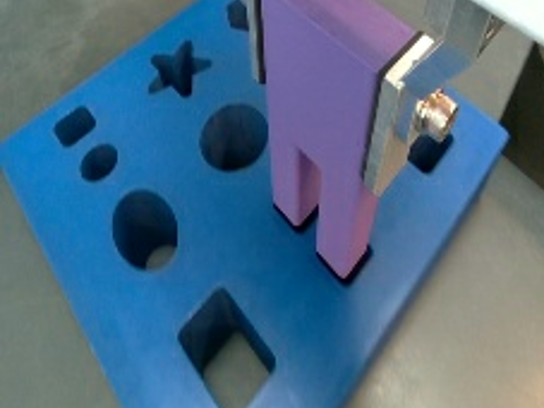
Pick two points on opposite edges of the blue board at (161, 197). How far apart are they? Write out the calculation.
Physical size: about 23.7 cm
Opposite edges: (36, 119), (383, 337)
Size in the image = sqrt((383 - 36)^2 + (337 - 119)^2) = 410 px
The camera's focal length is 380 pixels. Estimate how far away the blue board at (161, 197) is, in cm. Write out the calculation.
Depth = focal length * physical size / size in the image = 380 * 23.7 / 410 = 22.0 cm
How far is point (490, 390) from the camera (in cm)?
21.0
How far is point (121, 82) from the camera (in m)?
0.257
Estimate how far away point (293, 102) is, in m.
0.153
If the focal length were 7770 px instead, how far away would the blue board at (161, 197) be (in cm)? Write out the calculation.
Depth = focal length * physical size / size in the image = 7770 * 23.7 / 410 = 449.1 cm
